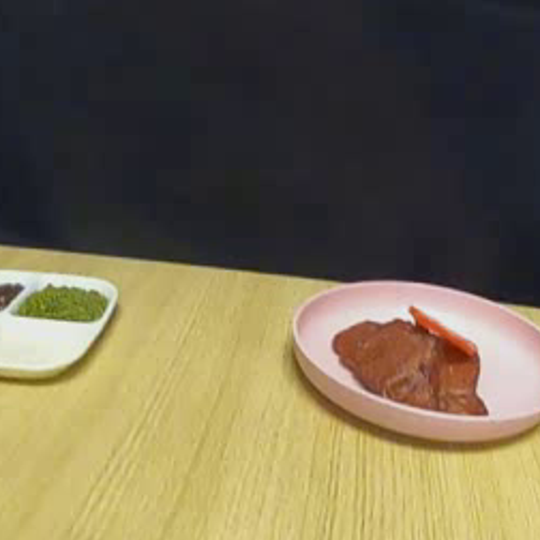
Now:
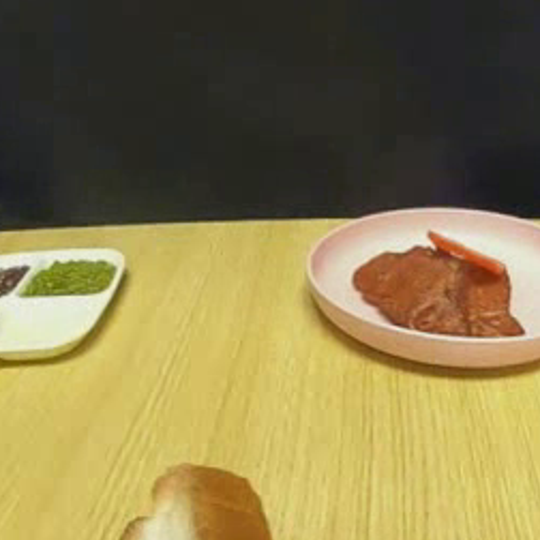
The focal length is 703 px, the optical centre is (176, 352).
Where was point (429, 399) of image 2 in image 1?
[392, 463]
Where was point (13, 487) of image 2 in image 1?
out of view
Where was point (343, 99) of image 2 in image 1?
[346, 163]
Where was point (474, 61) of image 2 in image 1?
[478, 142]
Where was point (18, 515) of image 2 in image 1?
out of view
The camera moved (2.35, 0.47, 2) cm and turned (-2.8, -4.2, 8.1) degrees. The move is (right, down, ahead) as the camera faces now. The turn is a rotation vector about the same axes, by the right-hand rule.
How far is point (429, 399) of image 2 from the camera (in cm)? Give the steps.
In image 1: (392, 463)
Lens distortion: too large to triangulate
Depth by eye ≈ 38.0 cm
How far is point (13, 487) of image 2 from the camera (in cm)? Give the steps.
In image 1: out of view, so can't triangulate
Depth by eye ≈ 35.0 cm
